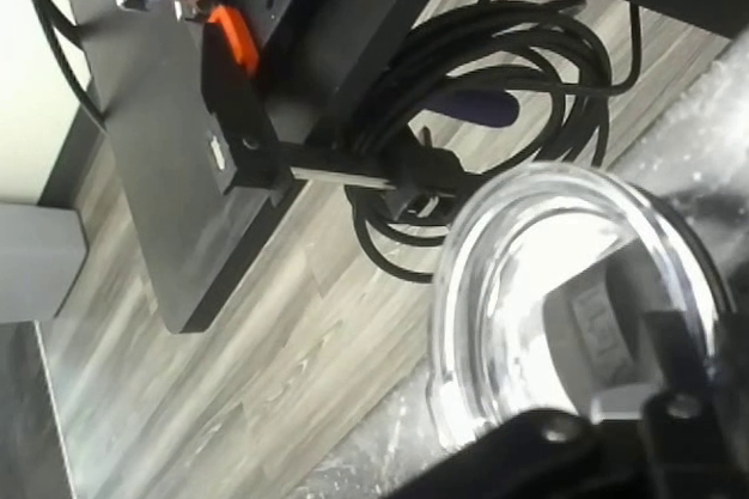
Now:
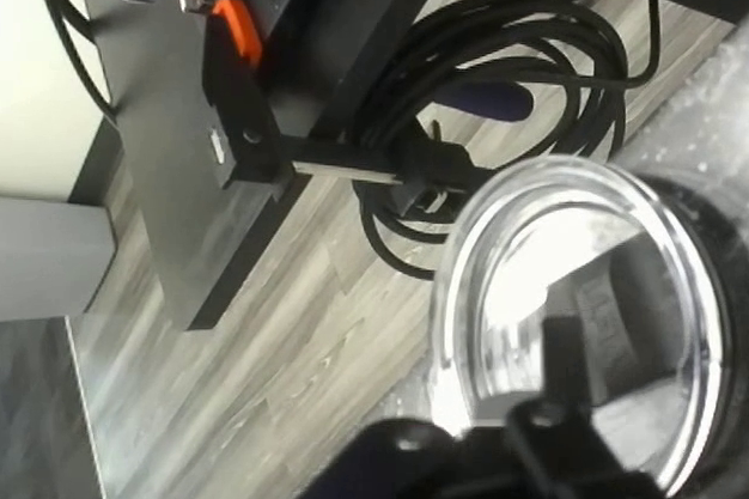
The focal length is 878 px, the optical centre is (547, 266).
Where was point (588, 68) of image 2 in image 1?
[573, 76]
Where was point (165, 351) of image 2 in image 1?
[139, 355]
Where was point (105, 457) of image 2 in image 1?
[77, 463]
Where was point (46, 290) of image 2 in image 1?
[14, 294]
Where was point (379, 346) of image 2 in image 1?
[357, 349]
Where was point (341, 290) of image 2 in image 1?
[318, 292]
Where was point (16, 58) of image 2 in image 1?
out of view
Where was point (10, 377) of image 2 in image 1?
out of view
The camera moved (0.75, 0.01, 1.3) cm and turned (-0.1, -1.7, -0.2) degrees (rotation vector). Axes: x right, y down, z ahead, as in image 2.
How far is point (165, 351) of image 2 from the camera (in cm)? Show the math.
Same point in image 1: (139, 355)
Lens distortion: small
Corrected for the turn = (139, 355) rotated by (0.1, 1.7, 0.2) degrees = (170, 351)
Disparity in x = 170 - 165 = 5 px, too small to triangulate
Depth ≈ 238.7 cm
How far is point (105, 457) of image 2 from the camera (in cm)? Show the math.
Same point in image 1: (77, 463)
Lens distortion: small
Corrected for the turn = (77, 463) rotated by (0.1, 1.7, 0.2) degrees = (110, 457)
Disparity in x = 110 - 105 = 5 px, too small to triangulate
Depth ≈ 268.7 cm
